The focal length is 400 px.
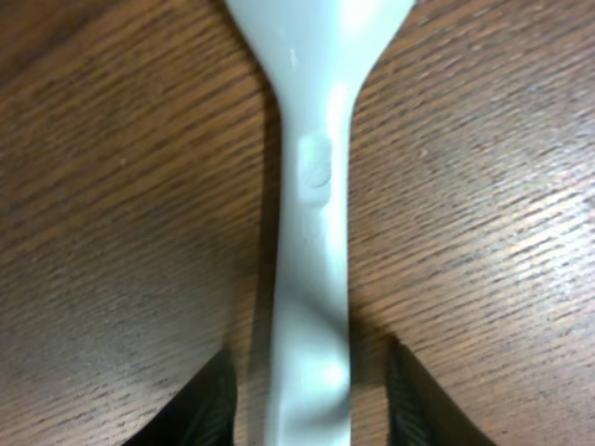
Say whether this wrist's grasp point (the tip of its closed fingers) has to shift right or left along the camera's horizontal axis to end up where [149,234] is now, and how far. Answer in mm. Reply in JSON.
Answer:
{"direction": "left", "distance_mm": 31}

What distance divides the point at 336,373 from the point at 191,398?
31 millimetres

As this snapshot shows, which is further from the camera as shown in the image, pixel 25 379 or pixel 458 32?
pixel 25 379

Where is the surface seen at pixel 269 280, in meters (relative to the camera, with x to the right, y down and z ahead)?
(-0.006, 0.012, 0.088)

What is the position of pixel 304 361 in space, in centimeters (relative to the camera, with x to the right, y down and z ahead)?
(0.1, 2.9, 8.4)

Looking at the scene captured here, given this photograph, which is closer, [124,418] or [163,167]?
[163,167]

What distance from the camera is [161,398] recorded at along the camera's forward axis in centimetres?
10.0

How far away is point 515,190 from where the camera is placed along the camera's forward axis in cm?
8.0

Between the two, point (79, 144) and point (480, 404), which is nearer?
point (79, 144)

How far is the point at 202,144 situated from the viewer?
0.254 ft

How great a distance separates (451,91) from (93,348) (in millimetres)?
96

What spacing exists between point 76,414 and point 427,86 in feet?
0.370

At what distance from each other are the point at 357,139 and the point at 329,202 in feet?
0.044

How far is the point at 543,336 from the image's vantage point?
9.2cm

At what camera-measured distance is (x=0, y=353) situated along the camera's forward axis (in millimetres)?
95

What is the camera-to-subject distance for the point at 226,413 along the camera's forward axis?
83 millimetres

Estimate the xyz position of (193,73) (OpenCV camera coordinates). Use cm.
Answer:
(-1.9, -2.7, 7.3)

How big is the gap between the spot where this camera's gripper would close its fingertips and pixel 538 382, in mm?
59

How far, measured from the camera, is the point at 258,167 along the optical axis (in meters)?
0.079

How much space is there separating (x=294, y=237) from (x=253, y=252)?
12 millimetres

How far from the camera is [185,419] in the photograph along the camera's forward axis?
6.3 centimetres

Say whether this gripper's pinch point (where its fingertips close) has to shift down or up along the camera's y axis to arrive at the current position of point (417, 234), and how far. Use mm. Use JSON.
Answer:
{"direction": "up", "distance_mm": 32}

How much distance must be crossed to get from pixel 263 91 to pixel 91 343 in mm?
70

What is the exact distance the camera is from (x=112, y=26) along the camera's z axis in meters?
0.070

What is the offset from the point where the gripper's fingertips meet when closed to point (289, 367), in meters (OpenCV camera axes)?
(-0.002, -0.004, -0.010)
